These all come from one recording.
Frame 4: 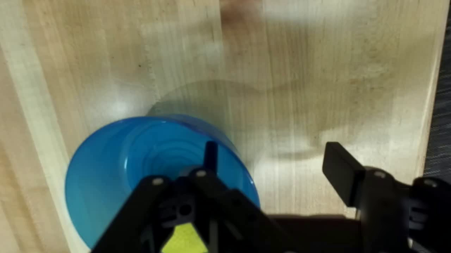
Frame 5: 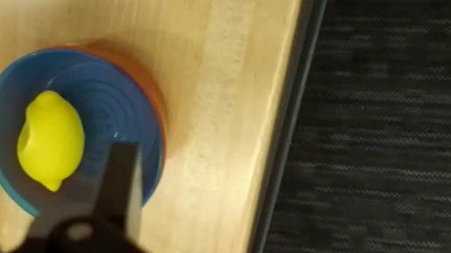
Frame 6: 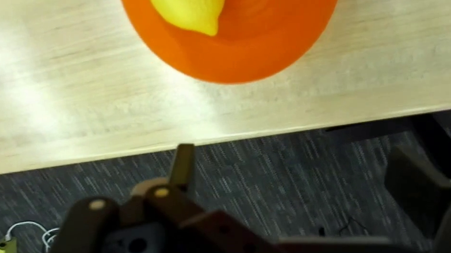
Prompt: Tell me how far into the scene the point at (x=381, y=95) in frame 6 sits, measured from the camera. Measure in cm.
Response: 23.4

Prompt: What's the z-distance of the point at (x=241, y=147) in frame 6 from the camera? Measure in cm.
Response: 144.5

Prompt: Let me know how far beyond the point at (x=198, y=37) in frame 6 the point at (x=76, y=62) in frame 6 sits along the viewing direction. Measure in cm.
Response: 6.1

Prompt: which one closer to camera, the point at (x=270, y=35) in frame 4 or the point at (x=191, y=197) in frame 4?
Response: point at (x=191, y=197) in frame 4

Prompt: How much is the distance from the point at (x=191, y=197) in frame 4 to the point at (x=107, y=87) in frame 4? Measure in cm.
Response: 11.9

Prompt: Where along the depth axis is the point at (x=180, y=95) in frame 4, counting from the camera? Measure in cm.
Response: 18.3

